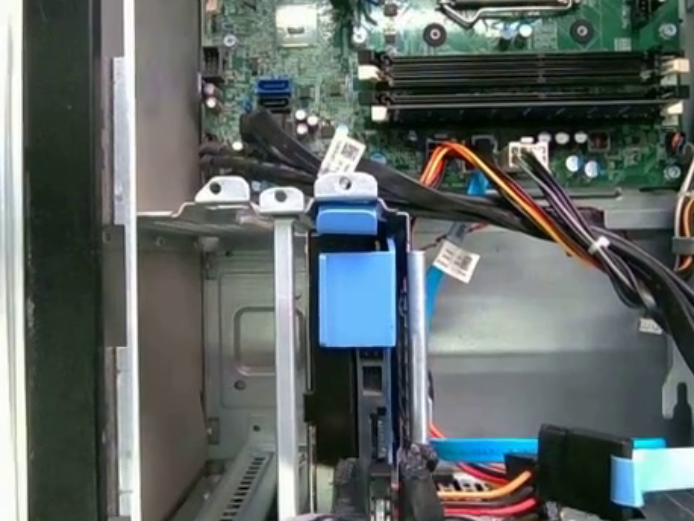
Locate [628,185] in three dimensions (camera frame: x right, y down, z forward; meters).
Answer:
(0.144, -0.038, 0.304)

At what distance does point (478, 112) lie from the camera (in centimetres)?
28.0

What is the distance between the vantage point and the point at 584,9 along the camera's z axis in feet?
0.991

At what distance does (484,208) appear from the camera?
248mm

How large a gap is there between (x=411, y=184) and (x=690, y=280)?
0.155m

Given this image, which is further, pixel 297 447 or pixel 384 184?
pixel 384 184

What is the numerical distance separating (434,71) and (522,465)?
19.6cm

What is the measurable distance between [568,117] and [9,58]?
0.301 meters

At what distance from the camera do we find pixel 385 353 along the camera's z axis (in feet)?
0.557

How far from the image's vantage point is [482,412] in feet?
1.051

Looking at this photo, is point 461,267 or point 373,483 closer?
point 373,483

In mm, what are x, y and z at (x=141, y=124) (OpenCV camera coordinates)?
(-75, -49, 217)

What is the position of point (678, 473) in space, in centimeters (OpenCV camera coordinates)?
(6.4, 4.1, 11.5)

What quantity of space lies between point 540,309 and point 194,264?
18.3 centimetres

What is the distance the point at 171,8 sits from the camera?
0.259 m

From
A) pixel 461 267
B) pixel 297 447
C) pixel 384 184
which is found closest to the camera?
pixel 297 447

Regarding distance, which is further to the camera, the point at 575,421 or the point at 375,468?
the point at 575,421

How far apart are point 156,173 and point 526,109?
167 millimetres

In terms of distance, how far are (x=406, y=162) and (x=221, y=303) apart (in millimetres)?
122

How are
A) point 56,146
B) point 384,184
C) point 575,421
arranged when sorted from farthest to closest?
point 575,421
point 384,184
point 56,146

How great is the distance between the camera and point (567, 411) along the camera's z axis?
0.319 metres

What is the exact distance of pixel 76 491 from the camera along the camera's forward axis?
0.150m

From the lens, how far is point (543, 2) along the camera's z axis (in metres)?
0.300
